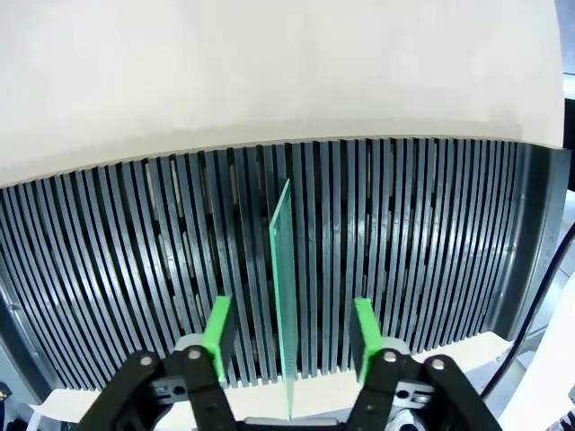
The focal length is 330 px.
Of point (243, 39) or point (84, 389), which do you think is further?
point (84, 389)

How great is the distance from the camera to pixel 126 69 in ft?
0.52

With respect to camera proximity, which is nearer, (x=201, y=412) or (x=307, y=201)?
(x=201, y=412)

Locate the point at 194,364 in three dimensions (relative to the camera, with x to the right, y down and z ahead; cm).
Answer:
(-3.0, 4.6, 9.5)

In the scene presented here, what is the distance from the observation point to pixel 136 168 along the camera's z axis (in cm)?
16.0

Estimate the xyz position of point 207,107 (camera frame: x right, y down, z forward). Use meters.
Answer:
(-0.047, -0.069, 0.177)

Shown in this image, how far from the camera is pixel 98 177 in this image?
16.1cm

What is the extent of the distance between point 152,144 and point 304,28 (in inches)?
4.56

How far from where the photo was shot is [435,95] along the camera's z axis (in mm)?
195

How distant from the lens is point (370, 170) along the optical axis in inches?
7.34

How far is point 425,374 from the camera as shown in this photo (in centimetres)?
9.2

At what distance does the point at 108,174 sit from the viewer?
16.1cm

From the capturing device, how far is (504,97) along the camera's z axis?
0.20 m

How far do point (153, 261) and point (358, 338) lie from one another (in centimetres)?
12.8

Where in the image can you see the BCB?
(286, 269)

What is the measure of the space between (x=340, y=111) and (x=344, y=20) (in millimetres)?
61

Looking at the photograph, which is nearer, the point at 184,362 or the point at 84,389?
the point at 184,362

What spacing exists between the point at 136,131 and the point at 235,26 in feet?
0.28
